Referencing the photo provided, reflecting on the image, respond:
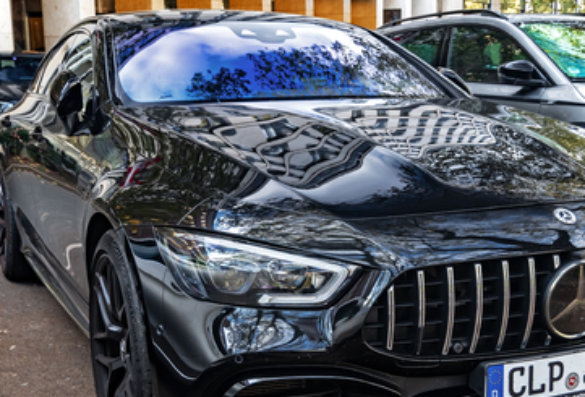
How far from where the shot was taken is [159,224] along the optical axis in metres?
2.54

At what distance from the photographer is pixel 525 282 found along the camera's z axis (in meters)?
2.35

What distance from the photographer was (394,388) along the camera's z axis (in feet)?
7.50

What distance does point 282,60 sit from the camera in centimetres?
397

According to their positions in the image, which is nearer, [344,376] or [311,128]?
[344,376]

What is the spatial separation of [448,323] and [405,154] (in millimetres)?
712

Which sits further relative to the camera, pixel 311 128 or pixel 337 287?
pixel 311 128

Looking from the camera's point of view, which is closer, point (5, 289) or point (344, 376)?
point (344, 376)

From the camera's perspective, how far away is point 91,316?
10.5 ft

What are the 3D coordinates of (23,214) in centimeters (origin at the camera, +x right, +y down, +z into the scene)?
(-142, 9, 471)

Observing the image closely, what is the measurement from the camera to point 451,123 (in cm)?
331

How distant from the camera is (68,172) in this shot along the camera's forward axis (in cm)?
358

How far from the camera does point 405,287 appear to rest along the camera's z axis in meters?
2.27

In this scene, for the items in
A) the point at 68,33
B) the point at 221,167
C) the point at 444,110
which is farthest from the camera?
the point at 68,33

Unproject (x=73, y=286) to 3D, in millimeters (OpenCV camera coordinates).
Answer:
(-884, 357, 3579)

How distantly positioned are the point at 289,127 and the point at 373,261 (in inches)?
40.0

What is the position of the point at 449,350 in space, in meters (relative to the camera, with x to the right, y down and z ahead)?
(0.43, 0.41, 2.31)

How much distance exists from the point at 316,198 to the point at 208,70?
1496mm

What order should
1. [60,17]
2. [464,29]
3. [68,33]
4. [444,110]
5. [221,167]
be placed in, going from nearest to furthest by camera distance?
1. [221,167]
2. [444,110]
3. [68,33]
4. [464,29]
5. [60,17]

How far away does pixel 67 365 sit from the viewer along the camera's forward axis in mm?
4033

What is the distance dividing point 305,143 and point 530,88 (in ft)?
11.9

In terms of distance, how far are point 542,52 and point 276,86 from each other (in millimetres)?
3096

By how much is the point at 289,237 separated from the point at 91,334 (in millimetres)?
1223
